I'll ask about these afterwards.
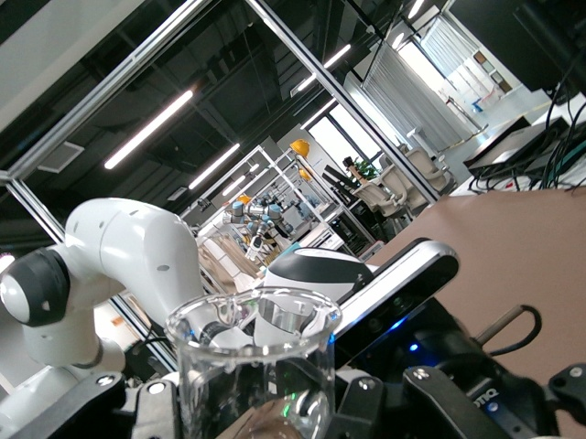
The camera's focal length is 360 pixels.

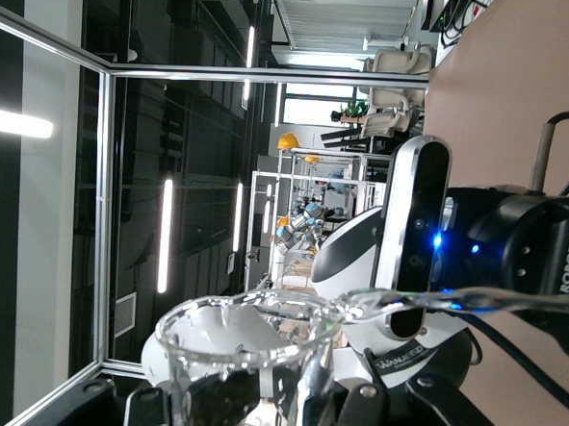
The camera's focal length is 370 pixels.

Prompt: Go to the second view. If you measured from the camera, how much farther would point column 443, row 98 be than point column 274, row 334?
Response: ~0.872 meters.

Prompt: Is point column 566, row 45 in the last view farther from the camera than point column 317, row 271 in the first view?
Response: Yes.

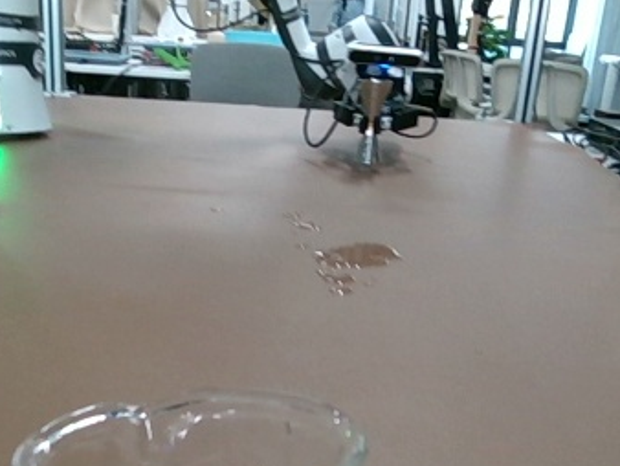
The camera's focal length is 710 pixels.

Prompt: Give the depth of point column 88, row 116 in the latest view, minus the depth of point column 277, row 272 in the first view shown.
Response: 1.096 meters.

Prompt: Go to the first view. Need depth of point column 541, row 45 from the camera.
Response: ~0.690 meters.

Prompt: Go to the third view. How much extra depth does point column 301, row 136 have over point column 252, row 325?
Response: ~0.817 meters.

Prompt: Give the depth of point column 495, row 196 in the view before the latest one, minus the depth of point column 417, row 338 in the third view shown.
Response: -0.305 meters.

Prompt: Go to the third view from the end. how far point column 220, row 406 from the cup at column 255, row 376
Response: ~0.012 meters.

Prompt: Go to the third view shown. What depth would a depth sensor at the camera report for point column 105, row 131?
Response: ~1.265 meters.

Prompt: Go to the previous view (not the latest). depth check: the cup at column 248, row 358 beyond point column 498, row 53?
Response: No.

